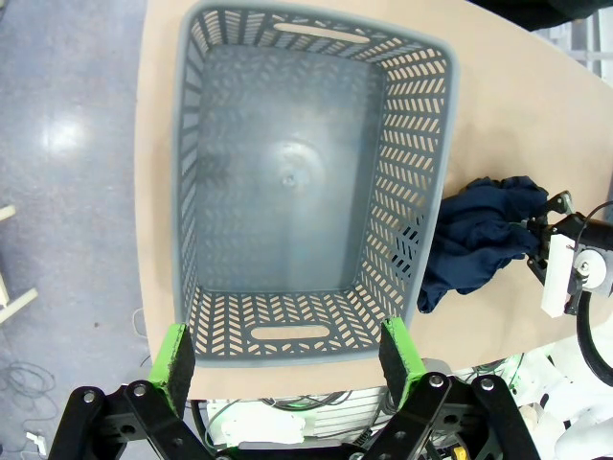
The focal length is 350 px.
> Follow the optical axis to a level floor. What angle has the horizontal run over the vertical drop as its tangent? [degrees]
24°
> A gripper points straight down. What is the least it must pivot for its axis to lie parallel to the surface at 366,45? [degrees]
2°
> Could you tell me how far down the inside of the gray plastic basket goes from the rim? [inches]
4.7 inches
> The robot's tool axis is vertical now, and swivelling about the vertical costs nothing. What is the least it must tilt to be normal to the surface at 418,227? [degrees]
89°
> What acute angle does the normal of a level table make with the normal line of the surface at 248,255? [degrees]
1°
